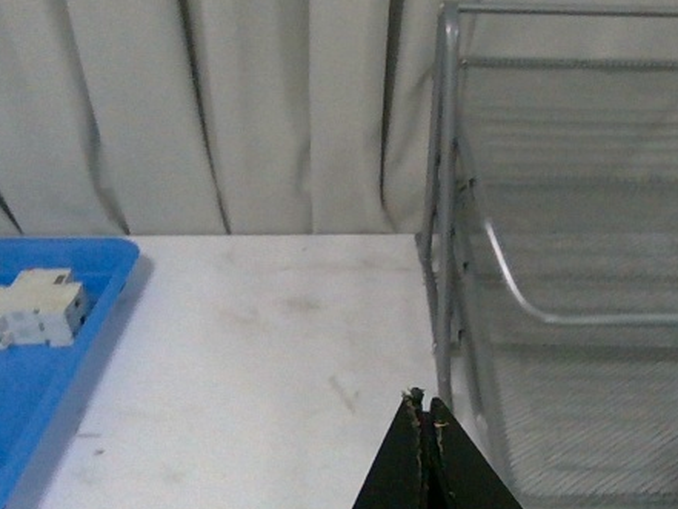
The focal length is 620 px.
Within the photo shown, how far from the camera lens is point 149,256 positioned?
2.087 ft

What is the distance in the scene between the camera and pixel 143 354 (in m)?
0.508

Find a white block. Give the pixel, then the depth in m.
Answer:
(28,312), 0.497 m

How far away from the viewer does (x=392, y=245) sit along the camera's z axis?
646mm

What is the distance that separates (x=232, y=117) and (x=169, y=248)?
16.3cm

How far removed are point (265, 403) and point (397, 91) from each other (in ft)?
0.964

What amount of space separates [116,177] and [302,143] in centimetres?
18.7

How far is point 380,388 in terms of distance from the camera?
0.471 meters

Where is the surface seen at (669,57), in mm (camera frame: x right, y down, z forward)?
(288, -171, 525)

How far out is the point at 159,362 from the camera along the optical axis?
1.642 ft

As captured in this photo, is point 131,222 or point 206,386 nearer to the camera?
point 206,386

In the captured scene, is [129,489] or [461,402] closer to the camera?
[129,489]

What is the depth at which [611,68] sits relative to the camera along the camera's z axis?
53.3cm

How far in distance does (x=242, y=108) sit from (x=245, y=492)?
335 millimetres

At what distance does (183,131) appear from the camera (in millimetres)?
578

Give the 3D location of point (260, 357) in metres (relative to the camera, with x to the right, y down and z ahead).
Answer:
(-0.064, 0.084, 0.504)

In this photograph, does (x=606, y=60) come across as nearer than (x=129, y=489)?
No

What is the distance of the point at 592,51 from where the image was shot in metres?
0.527
